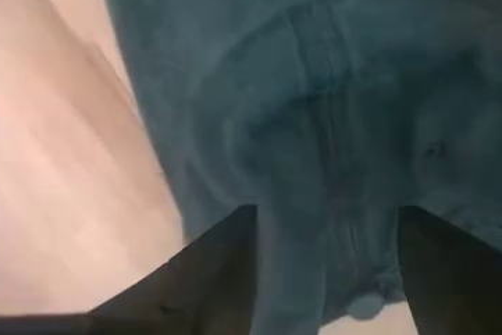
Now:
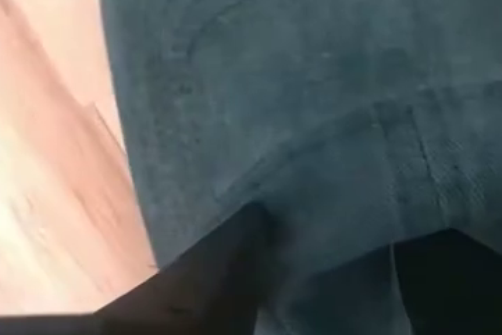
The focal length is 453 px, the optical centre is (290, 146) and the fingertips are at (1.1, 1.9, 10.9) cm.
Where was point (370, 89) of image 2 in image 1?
out of view
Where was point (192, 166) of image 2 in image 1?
[172, 82]
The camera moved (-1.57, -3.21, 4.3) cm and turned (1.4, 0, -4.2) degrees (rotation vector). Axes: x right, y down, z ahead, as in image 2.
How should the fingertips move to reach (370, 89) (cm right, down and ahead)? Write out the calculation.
Match in image 1: out of view, so can't triangulate
Depth by eye: about 9.6 cm
Right of the camera = (x - centre x) * depth / focal length = (370 - 290) * 9.6 / 453 = 1.7 cm
Down from the camera = (y - centre y) * depth / focal length = (89 - 146) * 9.6 / 453 = -1.2 cm
From the fingertips = (right, down, depth) - fingertips = (1.7, -1.2, 9.6) - (1.1, 1.9, 10.9) = (0.6, -3.1, -1.3) cm
Would the fingertips close on that exact spot? no
